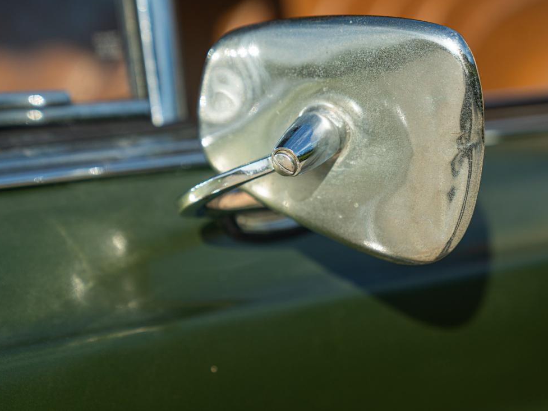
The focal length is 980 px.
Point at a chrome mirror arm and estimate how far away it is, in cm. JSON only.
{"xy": [281, 160], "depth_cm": 47.8}
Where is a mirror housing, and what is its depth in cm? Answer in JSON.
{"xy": [348, 130], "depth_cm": 49.4}
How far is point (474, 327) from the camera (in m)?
0.665
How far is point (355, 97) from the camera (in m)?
0.490
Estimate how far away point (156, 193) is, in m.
0.604
